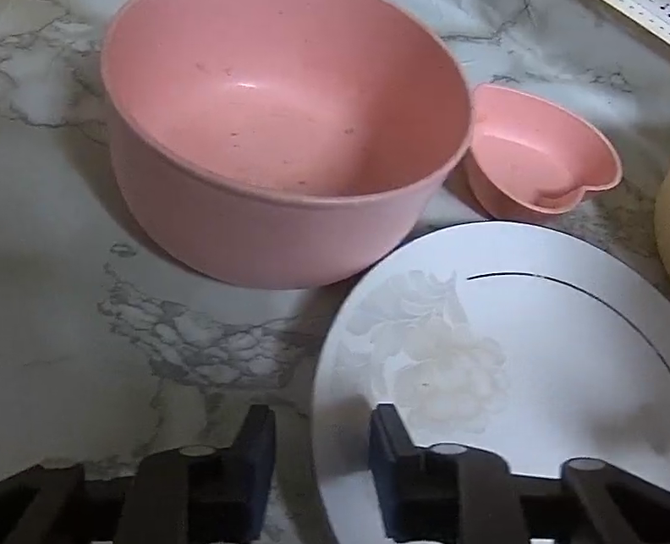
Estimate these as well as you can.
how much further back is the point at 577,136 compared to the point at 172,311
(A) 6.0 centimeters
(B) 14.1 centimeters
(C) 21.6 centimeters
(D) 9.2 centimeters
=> (A) 6.0 centimeters
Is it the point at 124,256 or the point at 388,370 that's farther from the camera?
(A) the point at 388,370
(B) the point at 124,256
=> (B) the point at 124,256
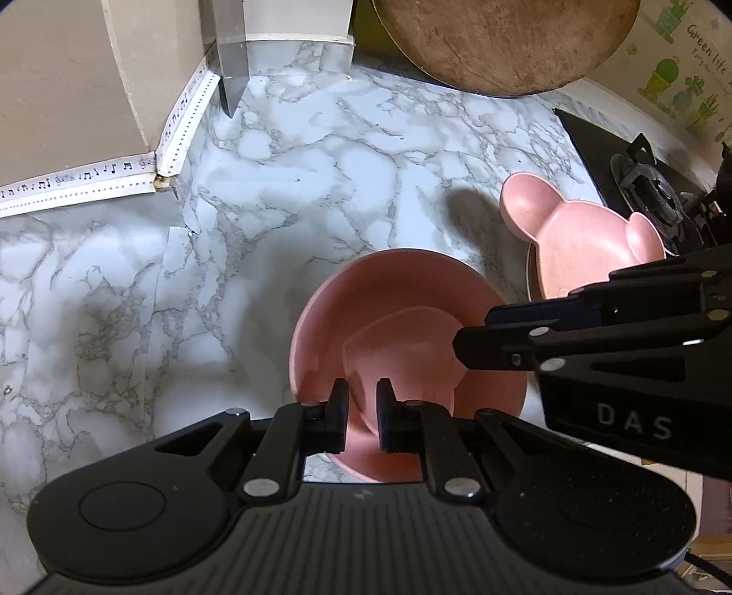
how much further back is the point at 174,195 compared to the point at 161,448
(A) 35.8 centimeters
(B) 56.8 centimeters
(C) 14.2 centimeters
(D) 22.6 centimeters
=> (C) 14.2 centimeters
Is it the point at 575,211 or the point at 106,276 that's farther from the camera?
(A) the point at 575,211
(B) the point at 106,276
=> (A) the point at 575,211
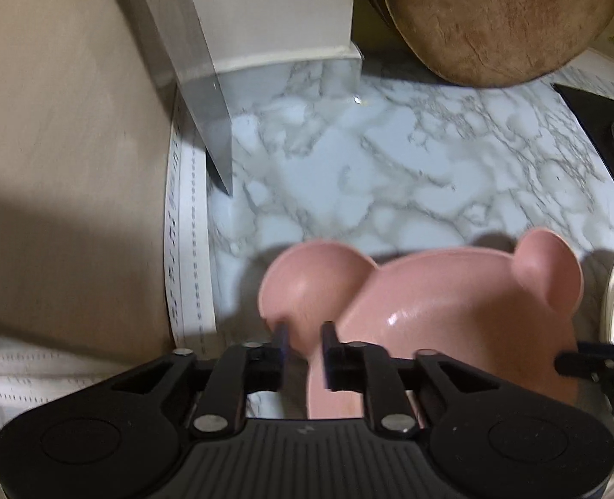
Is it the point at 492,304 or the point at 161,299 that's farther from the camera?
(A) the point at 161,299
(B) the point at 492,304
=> (B) the point at 492,304
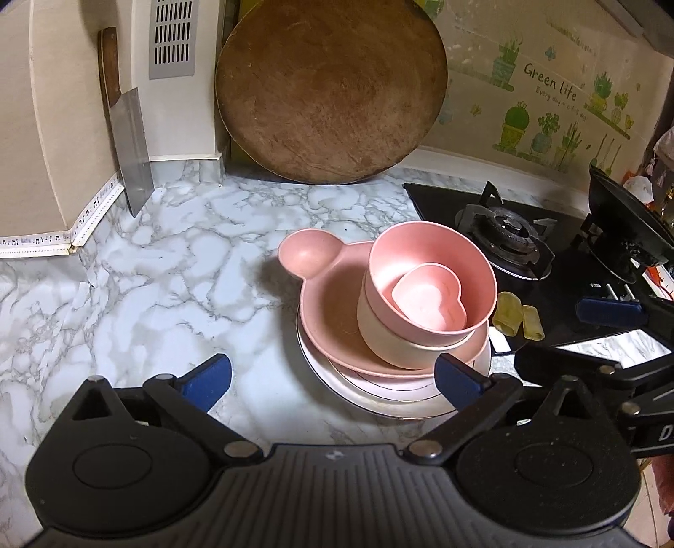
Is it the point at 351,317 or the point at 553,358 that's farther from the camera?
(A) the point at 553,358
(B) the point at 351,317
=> (B) the point at 351,317
